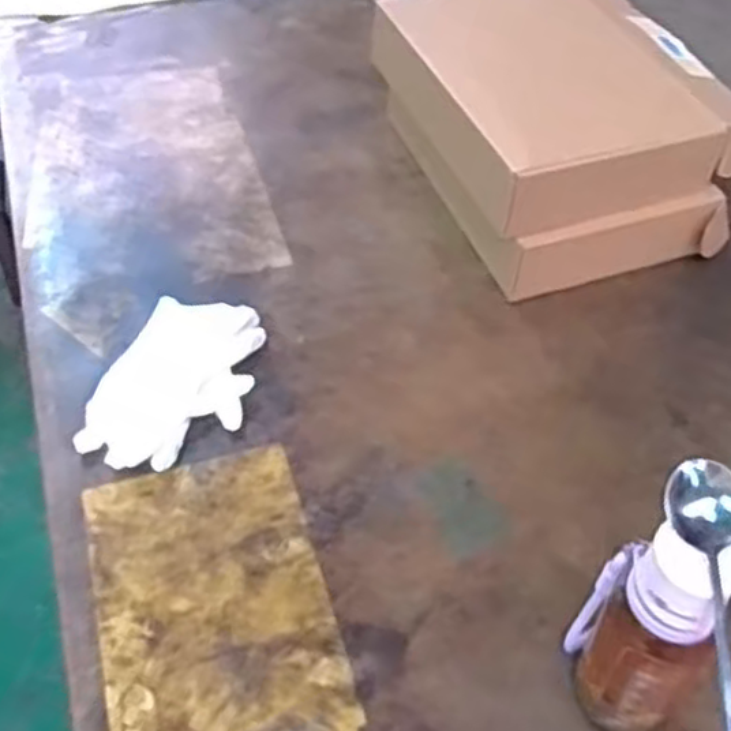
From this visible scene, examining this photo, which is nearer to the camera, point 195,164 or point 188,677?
point 188,677

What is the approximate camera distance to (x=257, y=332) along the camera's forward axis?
927 mm

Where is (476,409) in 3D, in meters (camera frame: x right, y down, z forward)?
(0.108, 0.040, 0.886)

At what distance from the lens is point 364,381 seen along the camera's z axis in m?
0.903

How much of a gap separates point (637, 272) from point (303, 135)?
1.504 feet

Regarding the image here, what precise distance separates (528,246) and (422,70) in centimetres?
24.2

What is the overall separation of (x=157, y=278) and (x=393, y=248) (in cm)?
26.4

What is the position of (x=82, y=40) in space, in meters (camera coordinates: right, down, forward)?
(-0.403, -0.465, 1.262)

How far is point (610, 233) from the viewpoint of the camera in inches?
37.48

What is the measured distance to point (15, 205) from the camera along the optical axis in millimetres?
1051

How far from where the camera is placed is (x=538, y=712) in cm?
71.3

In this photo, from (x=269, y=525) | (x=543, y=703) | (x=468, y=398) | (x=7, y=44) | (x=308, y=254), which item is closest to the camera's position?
(x=543, y=703)

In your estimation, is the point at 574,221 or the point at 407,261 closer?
the point at 574,221

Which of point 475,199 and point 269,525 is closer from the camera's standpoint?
point 269,525

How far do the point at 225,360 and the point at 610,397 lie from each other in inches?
15.06

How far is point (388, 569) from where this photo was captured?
784 mm

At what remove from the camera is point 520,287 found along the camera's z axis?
0.963 meters

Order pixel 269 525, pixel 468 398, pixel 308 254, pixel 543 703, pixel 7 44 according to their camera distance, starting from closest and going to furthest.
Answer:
pixel 543 703 → pixel 269 525 → pixel 468 398 → pixel 308 254 → pixel 7 44

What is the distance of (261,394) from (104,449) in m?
0.151

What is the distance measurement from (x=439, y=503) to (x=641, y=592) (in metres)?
0.261

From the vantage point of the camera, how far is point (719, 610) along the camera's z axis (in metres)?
0.538

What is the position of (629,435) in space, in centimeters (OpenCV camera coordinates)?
(25.3, 6.5, 87.7)

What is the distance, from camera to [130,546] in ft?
2.591
